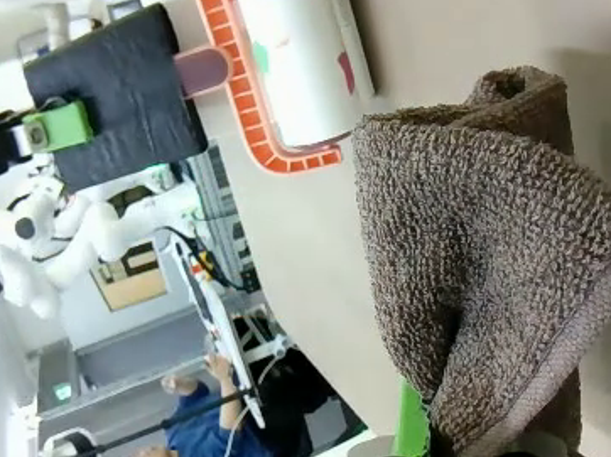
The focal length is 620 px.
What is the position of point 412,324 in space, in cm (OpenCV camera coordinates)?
(2.2, 2.0, 12.3)

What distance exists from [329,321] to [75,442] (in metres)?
1.91

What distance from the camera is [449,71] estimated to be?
0.812ft

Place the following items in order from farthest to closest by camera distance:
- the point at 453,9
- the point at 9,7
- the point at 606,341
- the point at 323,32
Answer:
the point at 9,7 > the point at 323,32 > the point at 453,9 > the point at 606,341

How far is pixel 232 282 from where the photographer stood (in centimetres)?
216.8

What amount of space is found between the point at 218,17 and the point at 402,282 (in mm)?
214

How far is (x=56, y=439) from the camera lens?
2098 mm

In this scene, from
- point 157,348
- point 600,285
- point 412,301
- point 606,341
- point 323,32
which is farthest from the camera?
point 157,348

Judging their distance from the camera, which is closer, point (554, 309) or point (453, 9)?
point (554, 309)

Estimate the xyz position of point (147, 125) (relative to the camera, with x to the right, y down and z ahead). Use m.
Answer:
(-0.082, -0.053, 0.310)

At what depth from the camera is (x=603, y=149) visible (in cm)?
18.0

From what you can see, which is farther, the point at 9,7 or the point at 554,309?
the point at 9,7

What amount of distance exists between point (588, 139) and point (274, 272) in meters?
0.57

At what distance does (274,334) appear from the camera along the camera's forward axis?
7.877 feet

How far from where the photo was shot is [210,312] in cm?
250.3

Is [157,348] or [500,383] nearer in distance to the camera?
[500,383]

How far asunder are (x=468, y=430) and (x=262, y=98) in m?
0.23

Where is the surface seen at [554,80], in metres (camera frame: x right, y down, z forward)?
(0.061, -0.037, 0.141)

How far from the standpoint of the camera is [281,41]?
28.1cm

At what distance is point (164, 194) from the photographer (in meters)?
2.13

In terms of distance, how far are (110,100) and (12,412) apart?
4504mm

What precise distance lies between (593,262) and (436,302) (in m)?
0.03

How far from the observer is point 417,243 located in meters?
0.12
